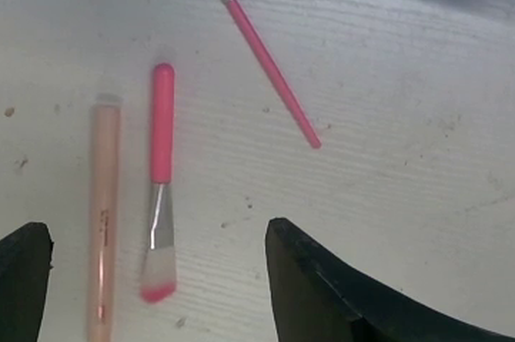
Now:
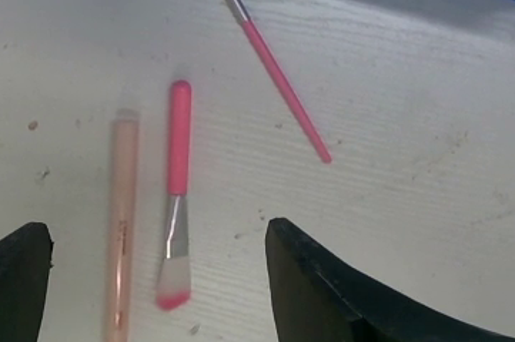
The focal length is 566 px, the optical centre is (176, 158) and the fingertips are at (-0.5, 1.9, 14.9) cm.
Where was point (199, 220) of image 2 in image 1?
[184, 209]
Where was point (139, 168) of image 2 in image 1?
[121, 156]
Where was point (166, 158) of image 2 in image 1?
[149, 144]
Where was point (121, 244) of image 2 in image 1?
[104, 235]
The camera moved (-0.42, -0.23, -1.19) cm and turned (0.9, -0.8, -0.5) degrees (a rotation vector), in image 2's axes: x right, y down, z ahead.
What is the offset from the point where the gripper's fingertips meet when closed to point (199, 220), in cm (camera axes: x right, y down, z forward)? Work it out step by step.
Match in image 1: (184, 209)
Lens distortion: small
Without the rotation = (184, 209) rotated by (-0.9, 0.8, 0.5) degrees = (191, 218)
Parallax in x = 191 − 199 = -8 px, too small to triangulate
Depth by eye ≈ 30.4 cm
Right of the camera = (x − centre x) × depth ÷ focal length = (199 − 176) × 30.4 ÷ 566 = 1.2 cm
Down from the camera = (y − centre y) × depth ÷ focal length = (220 − 158) × 30.4 ÷ 566 = 3.3 cm
From the fingertips = (right, down, depth) − fingertips = (1.2, 3.3, 30.4) − (-0.5, 1.9, 14.9) = (1.7, 1.4, 15.5) cm
Would the fingertips close on that exact spot? no
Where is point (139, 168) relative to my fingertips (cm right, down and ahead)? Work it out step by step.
Match in image 1: (121, 156)
Lens distortion: small
Without the rotation = (121, 156) rotated by (-0.9, 0.8, 0.5) degrees = (129, 164)
Parallax in x = 129 − 139 = -10 px
Pixels from centre = 129 − 176 = -47 px
Depth = (focal length × move right − pixels from centre × move ahead) ÷ parallax = (566 × (-0.42) − (-47) × (-1.19)) ÷ (-10) = (-237.72 − 55.93) ÷ (-10) = -293.65 ÷ (-10) = 29.4 cm
Right of the camera = (x − centre x) × depth ÷ focal length = (139 − 176) × 29.4 ÷ 566 = -1.9 cm
Down from the camera = (y − centre y) × depth ÷ focal length = (168 − 158) × 29.4 ÷ 566 = 0.5 cm
From the fingertips = (right, down, depth) − fingertips = (-1.9, 0.5, 29.4) − (-0.5, 1.9, 14.9) = (-1.4, -1.4, 14.5) cm
Would the fingertips close on that exact spot? no
